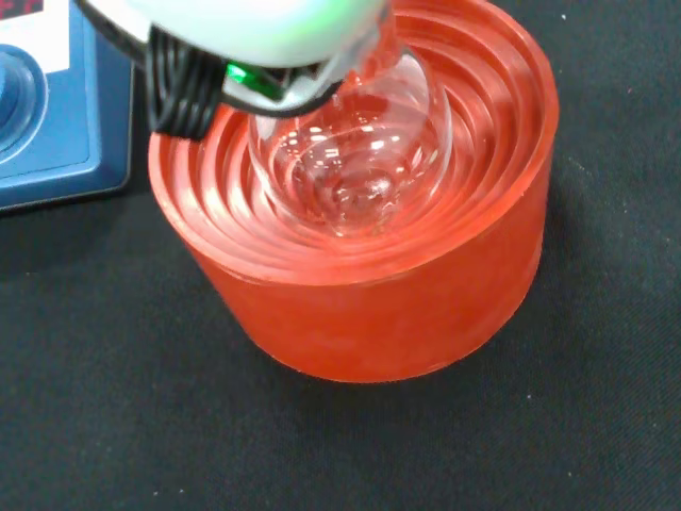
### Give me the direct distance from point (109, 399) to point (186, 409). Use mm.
It comes to 23 millimetres.

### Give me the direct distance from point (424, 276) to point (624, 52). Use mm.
It comes to 130 millimetres.

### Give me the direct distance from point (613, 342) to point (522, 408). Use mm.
It comes to 28 millimetres.

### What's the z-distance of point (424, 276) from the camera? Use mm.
Approximately 127 millimetres.

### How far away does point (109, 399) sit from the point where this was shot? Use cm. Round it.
Estimated at 17 centimetres.

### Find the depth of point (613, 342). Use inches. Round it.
Maybe 6 inches.

